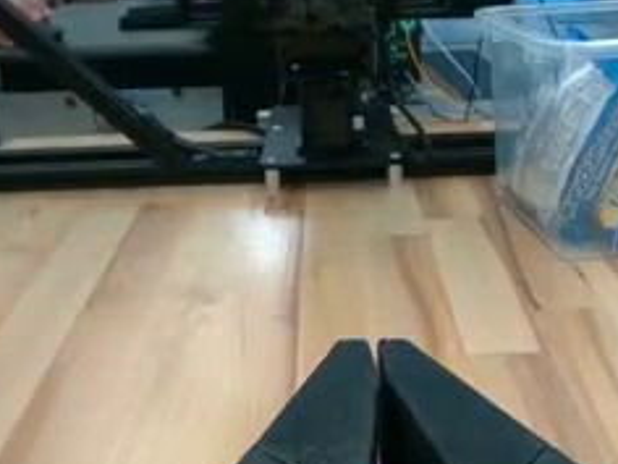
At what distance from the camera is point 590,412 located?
0.41m

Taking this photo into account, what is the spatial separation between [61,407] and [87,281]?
0.515 feet

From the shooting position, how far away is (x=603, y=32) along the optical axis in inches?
27.03

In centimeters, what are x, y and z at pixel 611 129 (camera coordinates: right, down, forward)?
(20.0, -6.8, 56.4)

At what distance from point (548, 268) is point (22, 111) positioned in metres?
0.63

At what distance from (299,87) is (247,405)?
0.38m

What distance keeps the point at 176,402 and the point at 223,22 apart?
290 millimetres

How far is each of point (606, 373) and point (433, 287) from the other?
0.442ft

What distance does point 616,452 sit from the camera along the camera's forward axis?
1.267 ft

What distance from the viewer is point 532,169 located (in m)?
0.63

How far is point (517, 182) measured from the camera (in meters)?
0.66

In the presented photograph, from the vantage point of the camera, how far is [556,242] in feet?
1.97

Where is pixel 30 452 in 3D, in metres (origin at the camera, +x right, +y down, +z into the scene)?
(-0.133, 0.104, 0.402)

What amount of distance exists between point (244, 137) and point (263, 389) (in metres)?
0.47

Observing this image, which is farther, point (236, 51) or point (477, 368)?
point (236, 51)

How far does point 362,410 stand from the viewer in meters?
0.08

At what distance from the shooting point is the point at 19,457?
1.306 ft

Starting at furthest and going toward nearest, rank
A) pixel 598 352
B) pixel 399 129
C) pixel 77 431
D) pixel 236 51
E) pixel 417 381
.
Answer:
pixel 236 51 → pixel 399 129 → pixel 598 352 → pixel 77 431 → pixel 417 381

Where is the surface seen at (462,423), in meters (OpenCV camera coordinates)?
(0.014, 0.018, 0.081)

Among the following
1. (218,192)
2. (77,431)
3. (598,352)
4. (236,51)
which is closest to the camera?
(77,431)

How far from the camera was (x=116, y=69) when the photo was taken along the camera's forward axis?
43.55 inches

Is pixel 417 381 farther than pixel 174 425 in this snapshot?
No
